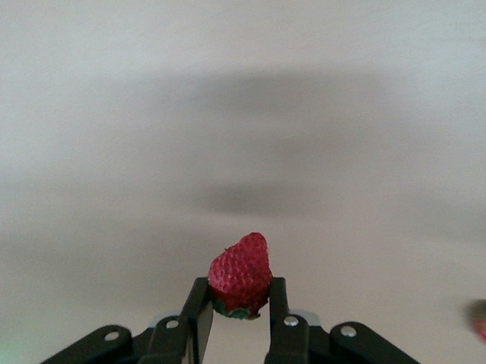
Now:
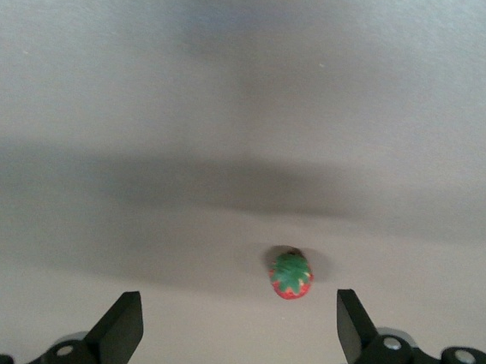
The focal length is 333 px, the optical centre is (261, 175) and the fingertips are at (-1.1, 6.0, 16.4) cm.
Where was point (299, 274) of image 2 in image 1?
out of view
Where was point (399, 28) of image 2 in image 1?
out of view
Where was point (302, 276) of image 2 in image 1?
out of view
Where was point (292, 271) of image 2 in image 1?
out of view
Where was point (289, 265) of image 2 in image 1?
out of view
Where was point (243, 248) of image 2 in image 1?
[442, 303]
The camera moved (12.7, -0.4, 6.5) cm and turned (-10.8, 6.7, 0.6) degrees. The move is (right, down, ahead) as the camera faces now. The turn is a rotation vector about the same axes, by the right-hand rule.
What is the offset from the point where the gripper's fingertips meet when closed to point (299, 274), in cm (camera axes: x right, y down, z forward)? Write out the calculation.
In image 1: out of view, so can't triangulate
Depth by eye ≈ 23.2 cm
Right of the camera = (x − centre x) × depth / focal length = (299 − 261) × 23.2 / 333 = 2.6 cm
Down from the camera = (y − centre y) × depth / focal length = (274 − 175) × 23.2 / 333 = 6.9 cm
Offset = (right, down, depth) − fingertips = (2.6, 6.9, 23.2) − (-1.1, 6.0, 16.4) = (3.7, 0.9, 6.8) cm
Between the fingers? no
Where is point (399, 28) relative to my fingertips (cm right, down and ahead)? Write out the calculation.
In image 1: out of view, so can't triangulate
Depth by eye ≈ 17.1 cm
Right of the camera = (x − centre x) × depth / focal length = (399 − 261) × 17.1 / 333 = 7.1 cm
Down from the camera = (y − centre y) × depth / focal length = (28 − 175) × 17.1 / 333 = -7.5 cm
Offset = (right, down, depth) − fingertips = (7.1, -7.5, 17.1) − (-1.1, 6.0, 16.4) = (8.2, -13.5, 0.7) cm
Between the fingers? no
